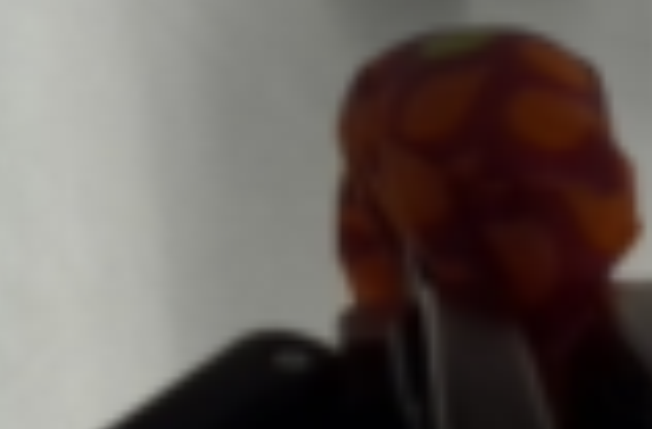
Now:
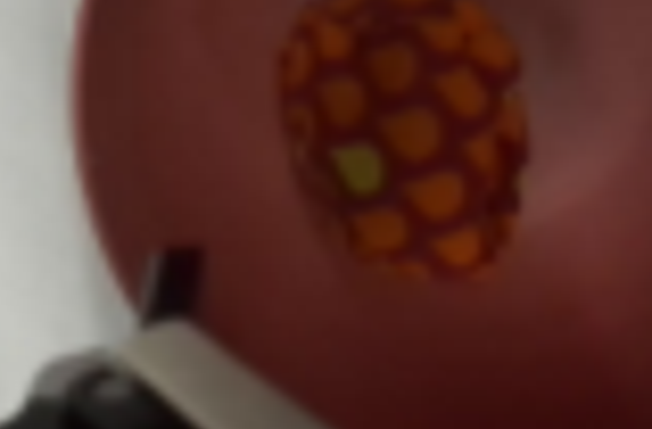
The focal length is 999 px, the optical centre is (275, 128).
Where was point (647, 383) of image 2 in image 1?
out of view
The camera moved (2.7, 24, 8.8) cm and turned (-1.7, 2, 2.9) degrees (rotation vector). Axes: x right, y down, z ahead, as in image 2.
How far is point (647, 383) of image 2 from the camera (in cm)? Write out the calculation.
In image 1: out of view, so can't triangulate
Depth ≈ 23.5 cm
